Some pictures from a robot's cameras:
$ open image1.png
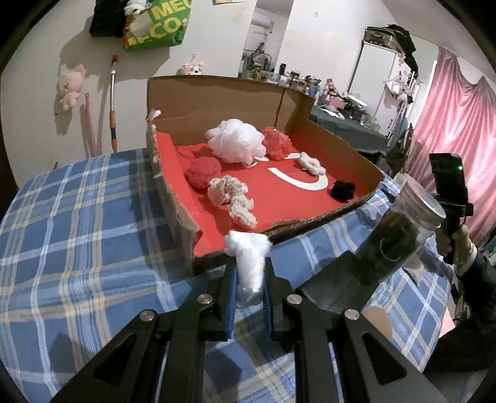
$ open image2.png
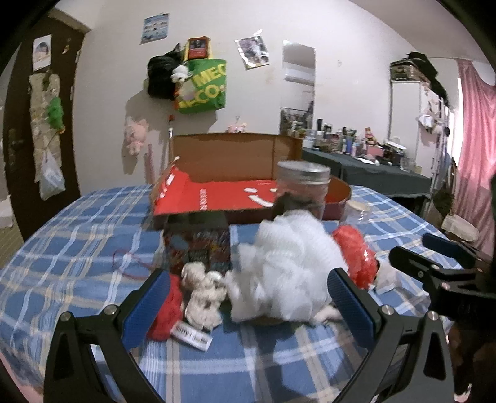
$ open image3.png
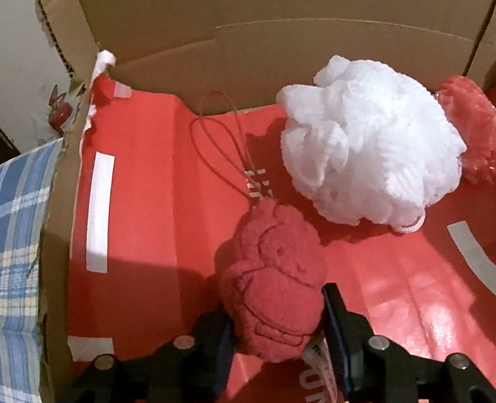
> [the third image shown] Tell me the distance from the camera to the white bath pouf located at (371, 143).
about 91 millimetres
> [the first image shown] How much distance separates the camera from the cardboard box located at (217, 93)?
about 291 millimetres
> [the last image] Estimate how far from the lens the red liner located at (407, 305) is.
about 114 millimetres
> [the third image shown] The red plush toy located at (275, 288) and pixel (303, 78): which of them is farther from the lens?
pixel (303, 78)
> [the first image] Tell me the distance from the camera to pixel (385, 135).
about 1604 millimetres
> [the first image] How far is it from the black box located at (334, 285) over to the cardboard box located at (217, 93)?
about 342 millimetres
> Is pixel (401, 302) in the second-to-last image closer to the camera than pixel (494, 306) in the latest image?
no
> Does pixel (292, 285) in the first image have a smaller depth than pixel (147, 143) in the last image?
no
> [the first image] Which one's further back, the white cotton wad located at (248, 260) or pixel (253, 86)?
pixel (253, 86)
